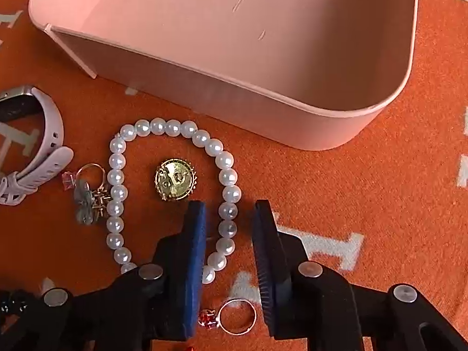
1. If the arm was aimed at the white watch but stopped at the gold pendant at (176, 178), on which side of its target did it miss, left or right?
Right.
2. Would the gold pendant have to shift left in the image to move horizontally toward the white watch?
Yes.
3. Turn the image upside down: which of the white watch or the gold pendant would now appear lower?
The white watch.
4. Tearing strips off a print of this image starting at its bottom, which of the gold pendant or the white watch is torn away first?
The gold pendant.
